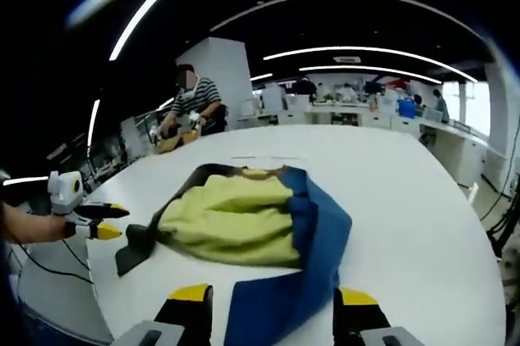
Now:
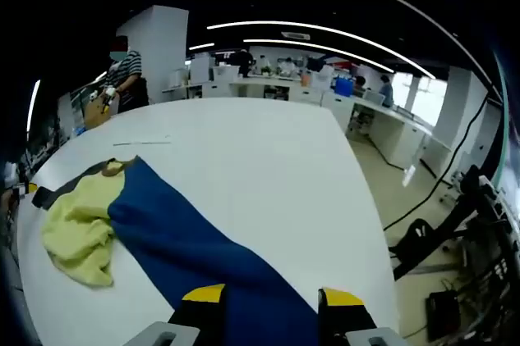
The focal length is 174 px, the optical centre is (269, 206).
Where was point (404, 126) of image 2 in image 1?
[464, 142]
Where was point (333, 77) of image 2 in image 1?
[396, 100]
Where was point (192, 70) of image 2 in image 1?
[265, 100]
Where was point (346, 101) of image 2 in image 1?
[412, 123]
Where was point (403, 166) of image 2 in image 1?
[468, 184]
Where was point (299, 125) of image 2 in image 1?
[400, 149]
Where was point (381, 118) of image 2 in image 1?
[442, 136]
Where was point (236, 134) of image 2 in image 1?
[363, 156]
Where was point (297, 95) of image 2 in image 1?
[369, 121]
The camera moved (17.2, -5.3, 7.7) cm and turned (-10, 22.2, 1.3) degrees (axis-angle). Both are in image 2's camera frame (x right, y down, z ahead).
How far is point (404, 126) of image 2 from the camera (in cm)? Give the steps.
Same point in image 1: (464, 142)
Lens distortion: too large to triangulate
Estimated depth ≈ 166.4 cm
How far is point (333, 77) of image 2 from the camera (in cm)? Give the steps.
Same point in image 1: (396, 100)
Lens distortion: too large to triangulate
Estimated depth ≈ 163.0 cm
